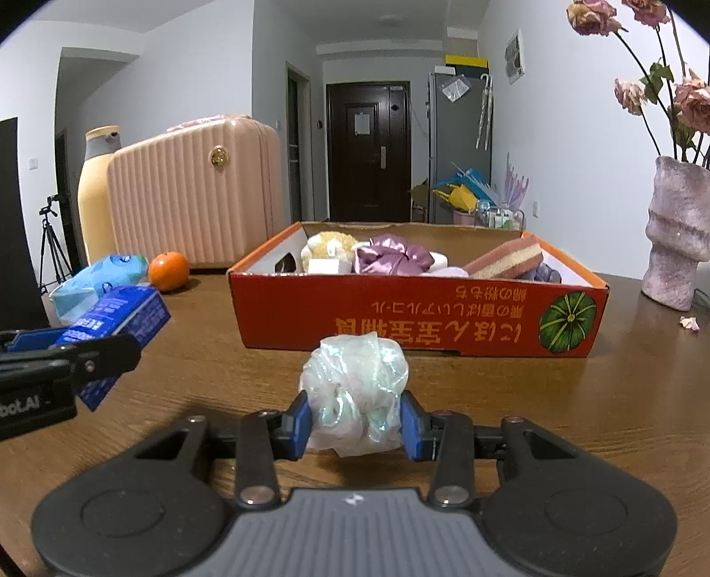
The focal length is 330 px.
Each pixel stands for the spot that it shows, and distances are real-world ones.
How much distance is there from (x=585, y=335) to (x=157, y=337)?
41.9cm

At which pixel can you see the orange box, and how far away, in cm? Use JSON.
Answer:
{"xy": [417, 319], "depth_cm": 25.4}

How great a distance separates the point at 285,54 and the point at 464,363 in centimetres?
369.5

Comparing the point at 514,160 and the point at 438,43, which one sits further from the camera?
the point at 438,43

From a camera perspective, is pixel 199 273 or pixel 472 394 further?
pixel 199 273

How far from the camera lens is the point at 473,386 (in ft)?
0.763

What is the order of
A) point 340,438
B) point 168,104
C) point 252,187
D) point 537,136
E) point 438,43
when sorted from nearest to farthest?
1. point 340,438
2. point 252,187
3. point 537,136
4. point 168,104
5. point 438,43

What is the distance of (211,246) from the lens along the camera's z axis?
45.6cm

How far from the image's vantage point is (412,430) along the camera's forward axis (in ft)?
0.353

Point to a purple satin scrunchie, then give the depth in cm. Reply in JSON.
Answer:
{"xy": [392, 256], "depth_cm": 31.7}

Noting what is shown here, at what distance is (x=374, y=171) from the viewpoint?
14.277 feet

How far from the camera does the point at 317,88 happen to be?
3.633 meters

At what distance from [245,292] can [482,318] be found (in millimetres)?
190

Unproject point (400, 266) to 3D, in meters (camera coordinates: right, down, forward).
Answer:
(0.043, -0.053, 0.315)

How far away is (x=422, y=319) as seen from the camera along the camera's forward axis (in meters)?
0.254

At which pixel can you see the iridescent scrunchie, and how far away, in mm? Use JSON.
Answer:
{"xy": [355, 395], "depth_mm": 128}

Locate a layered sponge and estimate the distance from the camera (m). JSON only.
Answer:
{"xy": [505, 262], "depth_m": 0.283}

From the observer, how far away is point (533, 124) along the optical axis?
1.426 meters

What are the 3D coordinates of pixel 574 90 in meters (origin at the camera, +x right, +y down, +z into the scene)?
(0.907, -0.956, 0.886)

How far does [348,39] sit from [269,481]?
15.804 feet

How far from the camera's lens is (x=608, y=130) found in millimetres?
738

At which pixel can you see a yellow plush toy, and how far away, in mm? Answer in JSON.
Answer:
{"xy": [328, 247], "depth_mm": 333}
